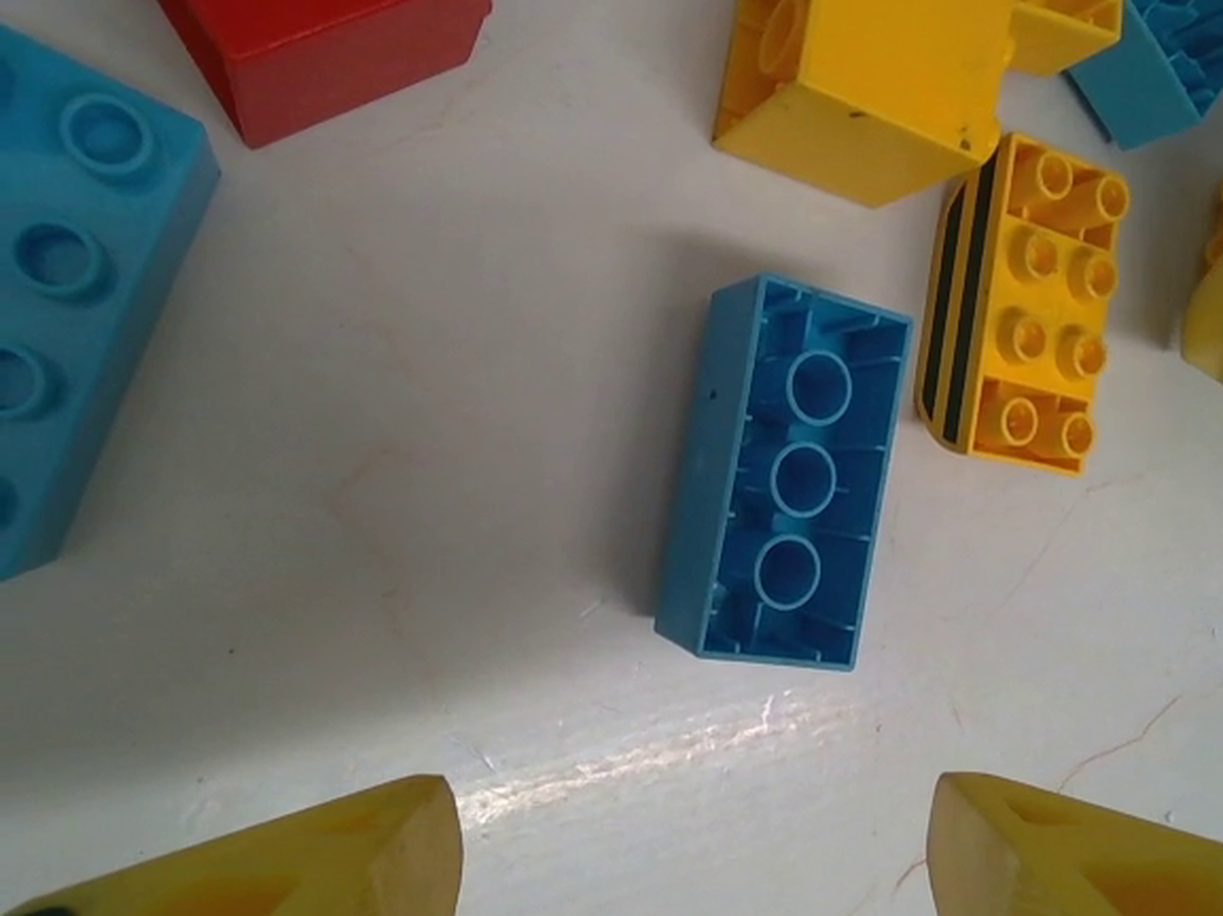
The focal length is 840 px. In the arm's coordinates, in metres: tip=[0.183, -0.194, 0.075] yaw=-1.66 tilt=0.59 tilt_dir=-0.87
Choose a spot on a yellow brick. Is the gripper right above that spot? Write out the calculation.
Yellow brick: at (863, 100)
Going straight down, the gripper lands at: (545, 690)
Gap right in the picture ≈ 0.044 m
Gap up in the picture ≈ 0.097 m
Picture right, in the arm's axes = (cos(yaw), sin(yaw)) = (cos(-1.66), sin(-1.66)) = (-0.089, -0.996)
Picture up, in the arm's axes = (-sin(yaw), cos(yaw)) = (0.996, -0.089)
Move = gap right × picture right + gap up × picture up = 0.044 × (-0.089, -0.996) + 0.097 × (0.996, -0.089) = (0.093, -0.052) m
New position = tip + move = (0.183, -0.194) + (0.093, -0.052) = (0.276, -0.246) m
Distance to move = √(0.093² + (-0.052)²) = 0.107 m
Lined up (within 0.02 m)? 0.107 ≥ 0.02, so no
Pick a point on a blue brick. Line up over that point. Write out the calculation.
Blue brick: at (798, 391)
Going straight down, the gripper lands at: (545, 690)
Gap right in the picture ≈ 0.043 m
Gap up in the picture ≈ 0.052 m
Picture right, in the arm's axes = (cos(yaw), sin(yaw)) = (cos(-1.66), sin(-1.66)) = (-0.089, -0.996)
Picture up, in the arm's axes = (-sin(yaw), cos(yaw)) = (0.996, -0.089)
Move = gap right × picture right + gap up × picture up = 0.043 × (-0.089, -0.996) + 0.052 × (0.996, -0.089) = (0.048, -0.047) m
New position = tip + move = (0.183, -0.194) + (0.048, -0.047) = (0.231, -0.241) m
Distance to move = √(0.048² + (-0.047)²) = 0.067 m
Lined up before moving (within 0.02 m)? 0.067 ≥ 0.02, so no
